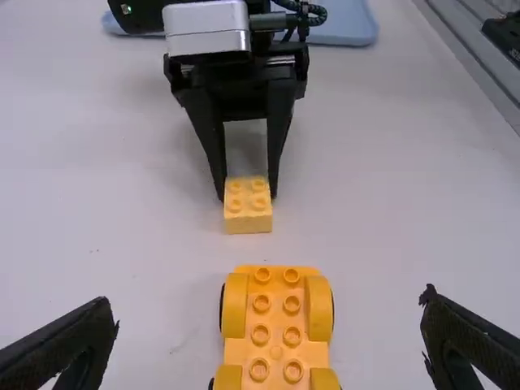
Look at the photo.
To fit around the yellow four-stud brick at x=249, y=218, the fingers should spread 3.2 centimeters.
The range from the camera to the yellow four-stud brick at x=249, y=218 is 21.2 centimeters.
